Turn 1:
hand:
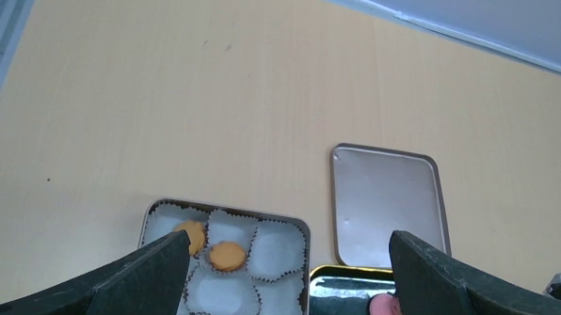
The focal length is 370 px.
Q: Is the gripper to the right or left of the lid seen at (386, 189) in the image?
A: left
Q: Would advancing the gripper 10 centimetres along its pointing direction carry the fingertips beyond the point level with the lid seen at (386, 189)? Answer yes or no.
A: No
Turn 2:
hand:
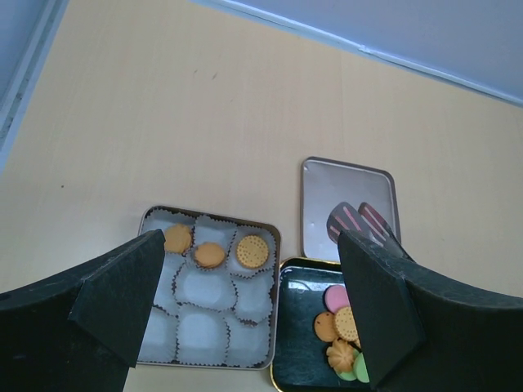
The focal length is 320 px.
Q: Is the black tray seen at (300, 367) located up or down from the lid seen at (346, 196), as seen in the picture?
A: down
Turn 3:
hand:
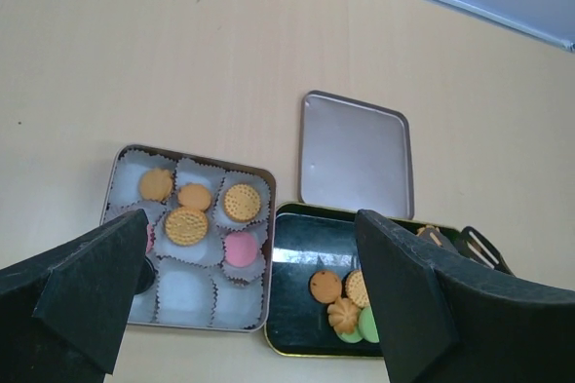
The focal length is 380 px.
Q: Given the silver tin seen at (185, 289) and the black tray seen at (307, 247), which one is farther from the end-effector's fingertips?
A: black tray
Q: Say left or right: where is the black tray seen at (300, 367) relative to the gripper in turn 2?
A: right
